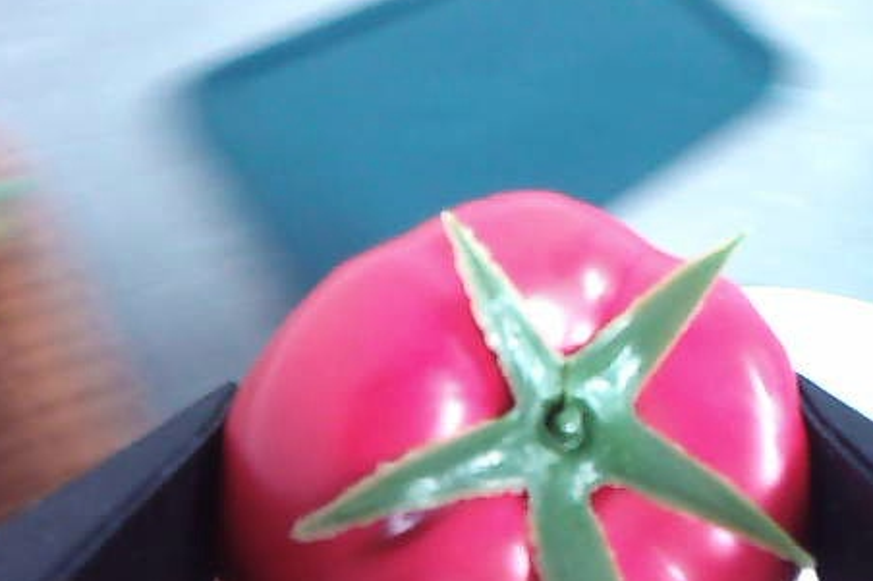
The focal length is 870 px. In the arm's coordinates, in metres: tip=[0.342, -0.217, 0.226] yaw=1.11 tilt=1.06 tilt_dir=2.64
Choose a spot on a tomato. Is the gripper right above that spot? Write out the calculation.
Tomato: pixel (522, 444)
Where the gripper would land: (523, 402)
Gap right in the image ~ -0.002 m
Gap up in the image ~ -0.020 m
Image right, in the arm's axes = (cos(yaw), sin(yaw)) = (cos(1.11), sin(1.11)) = (0.445, 0.896)
Image up, in the arm's axes = (-sin(yaw), cos(yaw)) = (-0.896, 0.445)
Move = gap right * image right + gap up * image up = -0.002 * (0.445, 0.896) + (-0.020) * (-0.896, 0.445) = (0.017, -0.011) m
Target = tip + move = (0.342, -0.217) + (0.017, -0.011) = (0.359, -0.228) m
Distance to move = sqrt(0.017**2 + (-0.011)**2) = 0.02025 m
Lined up (within 0.02 m)? 0.02025 >= 0.02, so no
